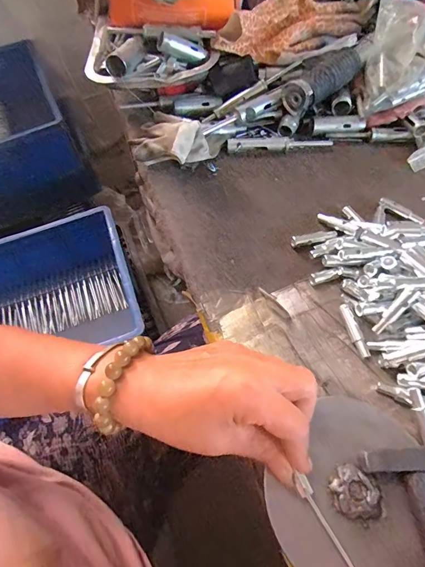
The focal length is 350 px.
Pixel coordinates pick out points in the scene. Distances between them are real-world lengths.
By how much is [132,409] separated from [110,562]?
0.649 ft

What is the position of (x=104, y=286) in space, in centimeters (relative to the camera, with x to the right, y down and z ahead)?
(-22.9, 0.5, 72.7)

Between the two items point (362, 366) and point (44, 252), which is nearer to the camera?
point (362, 366)

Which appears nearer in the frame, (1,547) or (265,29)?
(1,547)

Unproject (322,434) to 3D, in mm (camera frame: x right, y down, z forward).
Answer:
(86, 118, 284)

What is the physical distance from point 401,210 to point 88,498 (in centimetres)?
47.4

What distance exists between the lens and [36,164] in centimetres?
76.8

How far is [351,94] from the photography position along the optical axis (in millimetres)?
474

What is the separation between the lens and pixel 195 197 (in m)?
0.418

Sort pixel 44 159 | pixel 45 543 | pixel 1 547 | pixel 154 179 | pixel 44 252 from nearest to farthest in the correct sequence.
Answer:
1. pixel 1 547
2. pixel 45 543
3. pixel 154 179
4. pixel 44 252
5. pixel 44 159

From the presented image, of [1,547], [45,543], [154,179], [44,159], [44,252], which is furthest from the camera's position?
[44,159]

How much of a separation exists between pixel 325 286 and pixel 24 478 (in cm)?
36.9

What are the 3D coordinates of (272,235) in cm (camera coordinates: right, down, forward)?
(6.8, -5.5, 39.4)

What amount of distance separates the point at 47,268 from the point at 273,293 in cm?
51.6

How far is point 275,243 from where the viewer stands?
0.389 metres

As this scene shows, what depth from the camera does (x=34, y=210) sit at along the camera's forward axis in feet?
2.913

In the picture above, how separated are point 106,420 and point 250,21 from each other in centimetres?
48.5

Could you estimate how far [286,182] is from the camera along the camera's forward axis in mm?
438

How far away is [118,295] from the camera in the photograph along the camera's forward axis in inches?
29.29

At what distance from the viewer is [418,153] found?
1.463ft

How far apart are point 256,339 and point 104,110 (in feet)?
3.664

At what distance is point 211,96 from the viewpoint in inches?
19.59
